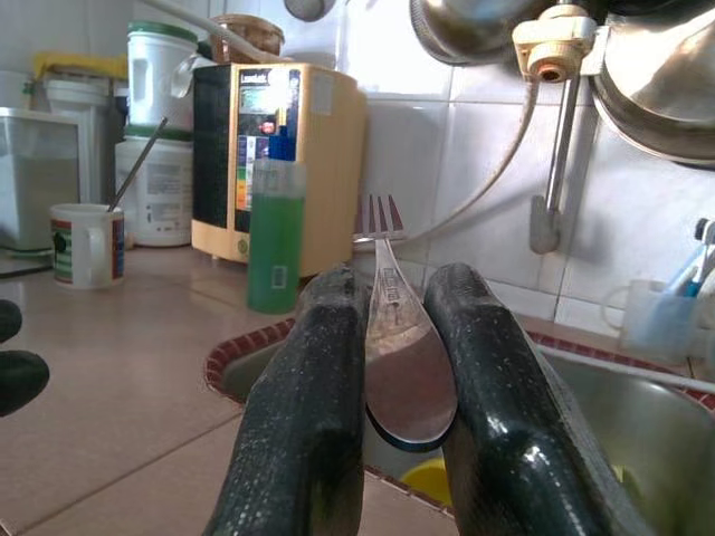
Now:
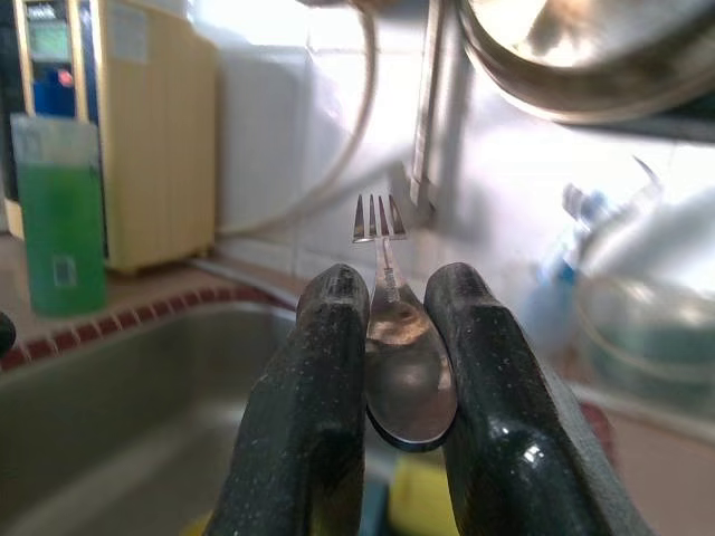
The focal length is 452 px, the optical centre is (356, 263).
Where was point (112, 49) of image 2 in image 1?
[311, 106]
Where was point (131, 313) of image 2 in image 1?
hidden
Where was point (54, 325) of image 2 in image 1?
[269, 318]
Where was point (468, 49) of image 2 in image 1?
[597, 101]
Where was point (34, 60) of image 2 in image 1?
[240, 113]
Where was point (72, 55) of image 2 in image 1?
[276, 110]
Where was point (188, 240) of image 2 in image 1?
[339, 256]
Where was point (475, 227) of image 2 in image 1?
[596, 249]
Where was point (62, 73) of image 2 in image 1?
[265, 123]
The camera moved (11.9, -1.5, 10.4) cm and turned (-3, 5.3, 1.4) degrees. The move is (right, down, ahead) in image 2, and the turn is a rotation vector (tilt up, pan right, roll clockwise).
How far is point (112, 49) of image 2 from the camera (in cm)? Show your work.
Same point in image 1: (311, 106)
Lens distortion: small
Corrected for the turn = (311, 106) rotated by (3, -5.3, -1.4) degrees = (263, 78)
Parallax in x = 263 − 112 = 151 px
Pixels from centre = 263 − 356 = -93 px
Depth = (focal length × move right − pixels from centre × move ahead) / parallax = (452 × 11.9 − (-93) × 10.4) / 151 = (5378.8 − (-967.2)) / 151 = 6346 / 151 = 42.0 cm
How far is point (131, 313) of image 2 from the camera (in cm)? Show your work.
Same point in image 1: hidden, so can't triangulate
Depth by eye ≈ 42.6 cm
